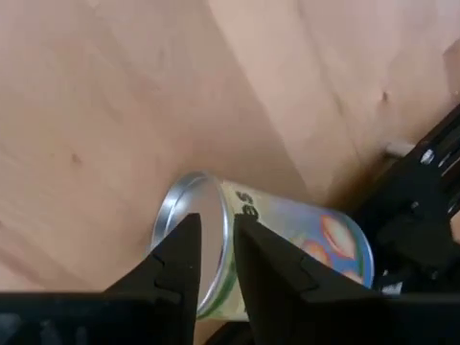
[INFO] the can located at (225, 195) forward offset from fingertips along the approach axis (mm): 23
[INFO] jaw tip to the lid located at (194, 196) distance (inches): 2
